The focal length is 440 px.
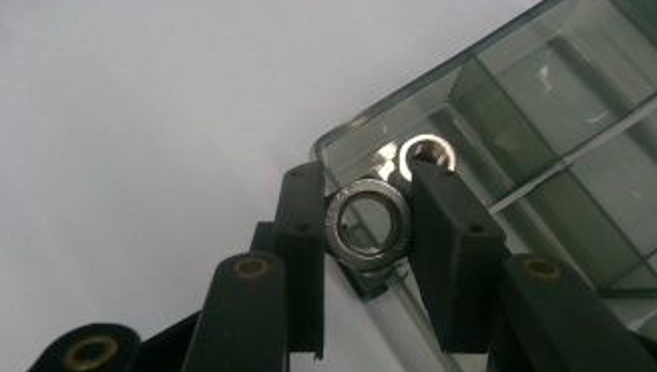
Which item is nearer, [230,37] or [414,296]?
[414,296]

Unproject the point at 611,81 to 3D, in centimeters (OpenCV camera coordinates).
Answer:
(12.1, -4.5, 18.6)

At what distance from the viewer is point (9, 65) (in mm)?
203

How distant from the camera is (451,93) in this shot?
178 mm

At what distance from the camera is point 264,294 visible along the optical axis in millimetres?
65

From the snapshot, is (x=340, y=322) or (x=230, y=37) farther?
(x=230, y=37)

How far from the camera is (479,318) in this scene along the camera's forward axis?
7.6 cm

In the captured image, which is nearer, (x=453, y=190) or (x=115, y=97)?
(x=453, y=190)

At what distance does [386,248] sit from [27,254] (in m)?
0.161

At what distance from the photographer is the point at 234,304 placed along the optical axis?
6.3 cm

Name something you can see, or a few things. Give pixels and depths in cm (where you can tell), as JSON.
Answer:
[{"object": "metal ring", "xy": [368, 224]}, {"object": "compartment box", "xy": [595, 159], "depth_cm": 17.7}]

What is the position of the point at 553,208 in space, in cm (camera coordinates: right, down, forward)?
(8.3, 0.8, 16.1)

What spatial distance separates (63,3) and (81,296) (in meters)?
0.142

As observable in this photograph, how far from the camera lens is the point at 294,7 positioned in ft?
0.667

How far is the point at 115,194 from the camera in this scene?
18.5 cm

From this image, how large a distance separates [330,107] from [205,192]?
2.53 inches

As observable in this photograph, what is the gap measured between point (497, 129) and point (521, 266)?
108 millimetres

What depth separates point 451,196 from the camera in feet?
0.285
